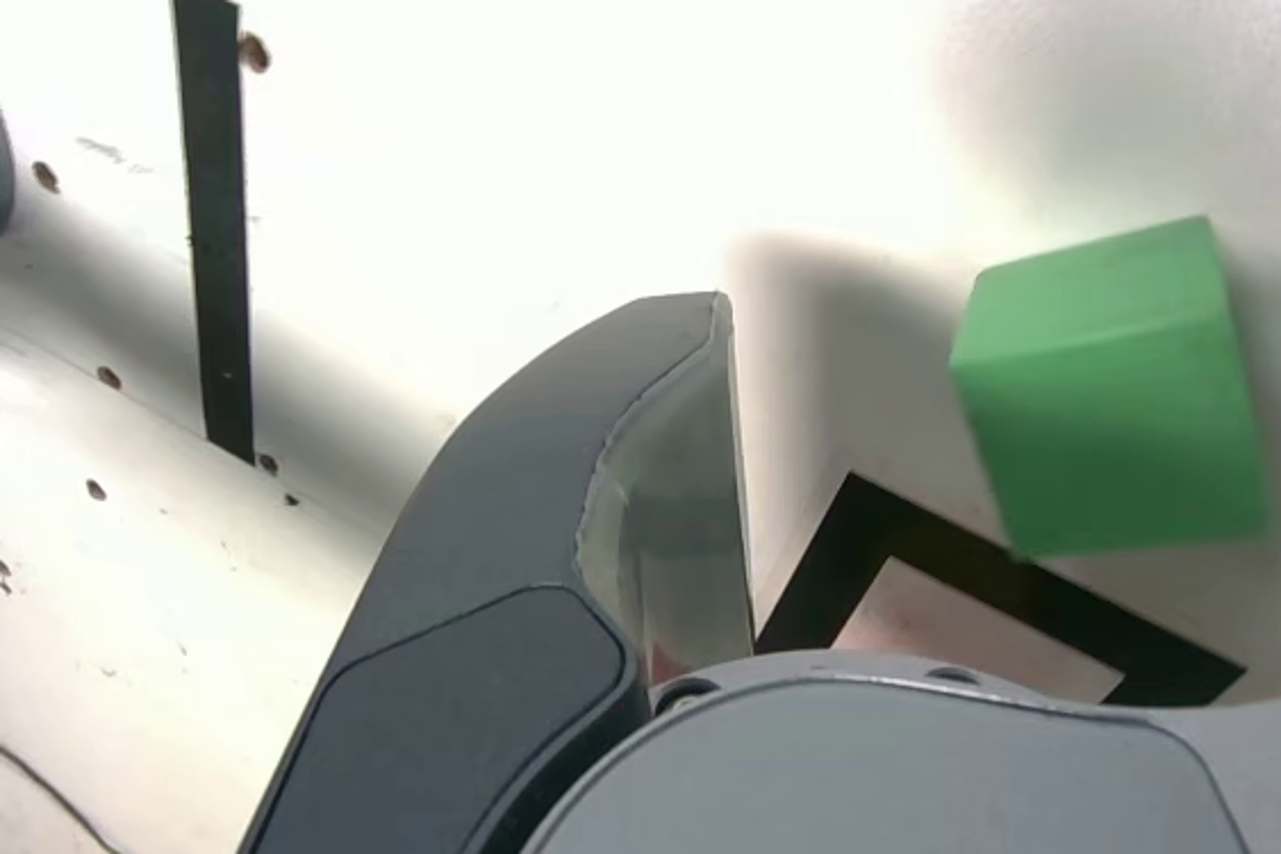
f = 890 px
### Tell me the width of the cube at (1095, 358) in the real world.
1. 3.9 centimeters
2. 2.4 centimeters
1. 3.9 centimeters

